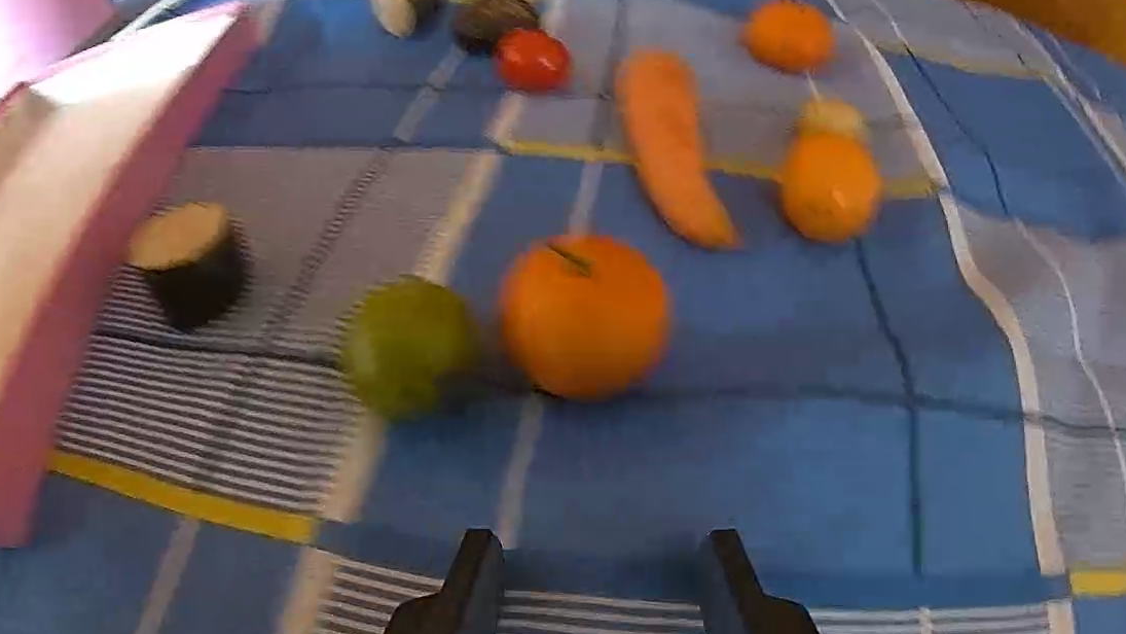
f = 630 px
How much is the width of the green fruit at (409, 339)? Report lengths in cm. A rough figure will do. Digits only. 3
